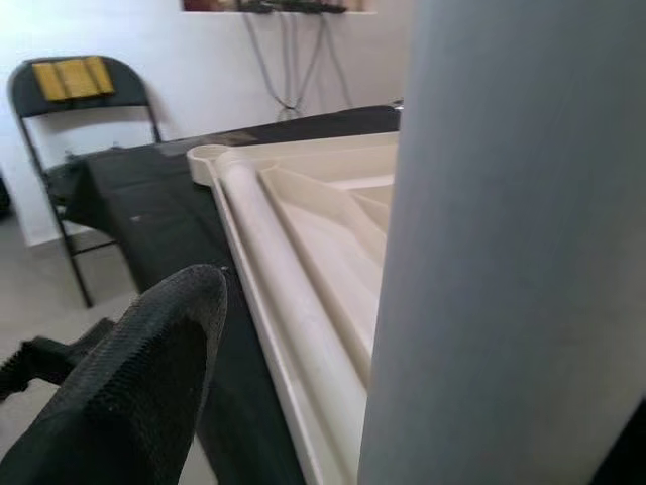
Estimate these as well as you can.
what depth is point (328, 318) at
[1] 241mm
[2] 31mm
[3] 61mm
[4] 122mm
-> 1
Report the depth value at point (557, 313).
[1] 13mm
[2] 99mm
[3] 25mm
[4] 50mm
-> 4
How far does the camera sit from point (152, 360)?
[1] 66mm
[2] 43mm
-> 1
